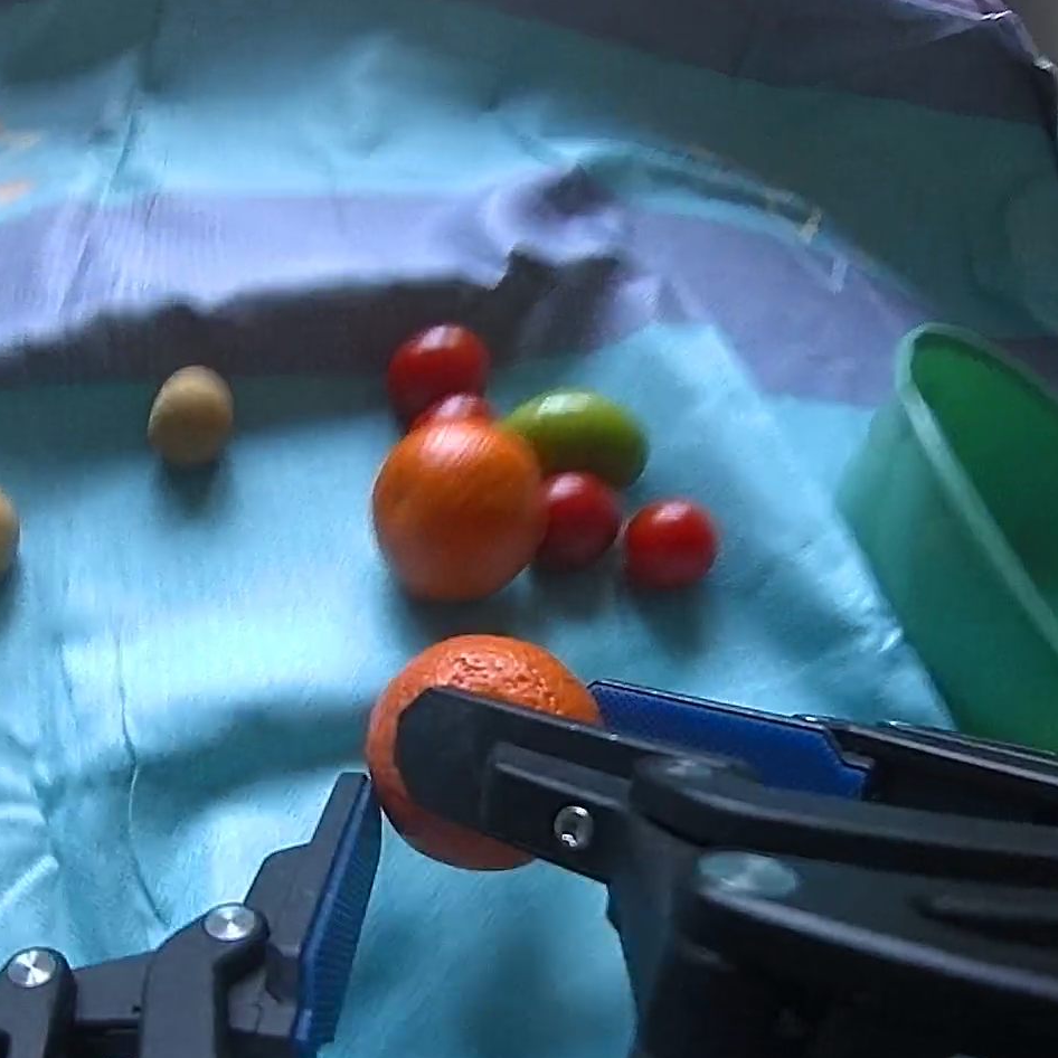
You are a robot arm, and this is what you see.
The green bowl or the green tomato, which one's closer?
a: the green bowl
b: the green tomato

a: the green bowl

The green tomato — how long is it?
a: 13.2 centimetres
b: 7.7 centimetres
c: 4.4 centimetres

c: 4.4 centimetres

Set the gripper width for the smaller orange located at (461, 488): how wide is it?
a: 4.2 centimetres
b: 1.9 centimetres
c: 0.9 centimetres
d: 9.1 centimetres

a: 4.2 centimetres

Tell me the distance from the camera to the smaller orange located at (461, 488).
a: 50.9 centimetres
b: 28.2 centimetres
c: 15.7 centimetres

c: 15.7 centimetres

